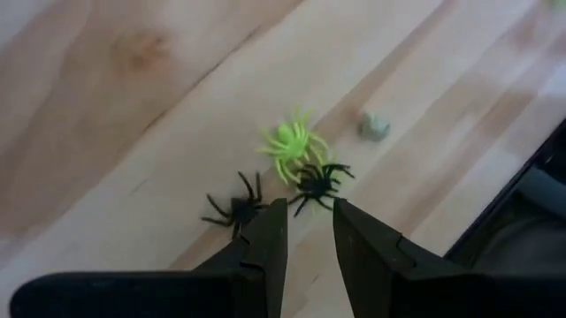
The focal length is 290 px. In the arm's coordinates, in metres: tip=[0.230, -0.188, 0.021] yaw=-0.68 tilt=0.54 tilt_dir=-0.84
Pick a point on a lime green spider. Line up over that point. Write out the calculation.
Lime green spider: pixel (294, 140)
Where the gripper would land: (280, 184)
Error right in the picture ~ 0.006 m
Error up in the picture ~ 0.020 m
Picture right, in the arm's axes = (cos(yaw), sin(yaw)) = (cos(-0.68), sin(-0.68)) = (0.778, -0.629)
Picture up, in the arm's axes = (-sin(yaw), cos(yaw)) = (0.629, 0.778)
Move = error right * picture right + error up * picture up = 0.006 * (0.778, -0.629) + 0.020 * (0.629, 0.778) = (0.017, 0.012) m
Target = tip + move = (0.230, -0.188) + (0.017, 0.012) = (0.247, -0.176) m
Length of the move = sqrt(0.017**2 + 0.012**2) = 0.021 m
Already lined up (within 0.02 m)? 0.021 >= 0.02, so no
